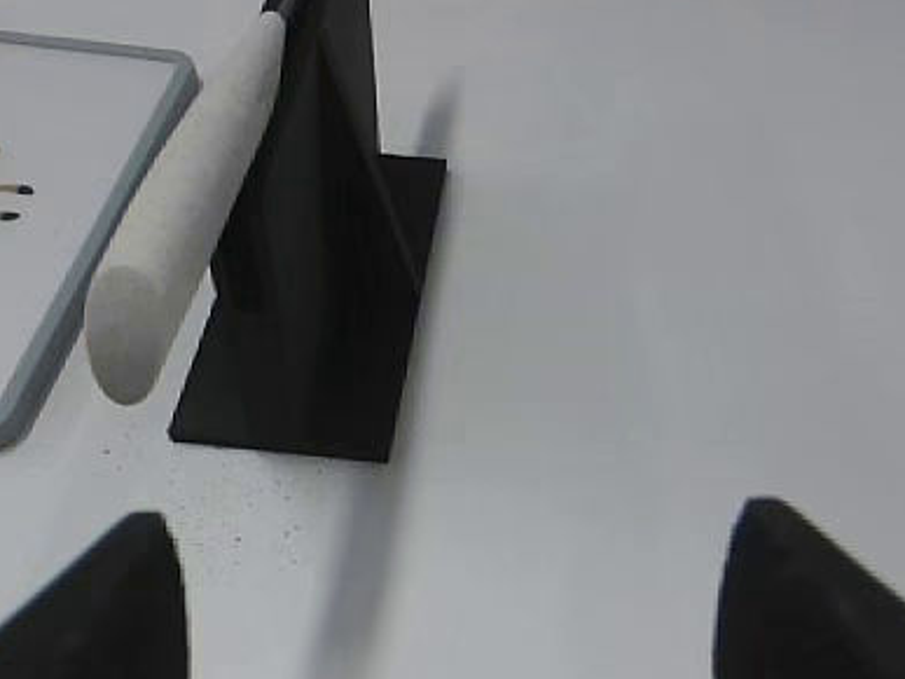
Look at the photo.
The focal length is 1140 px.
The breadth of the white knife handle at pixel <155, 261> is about 21 millimeters.
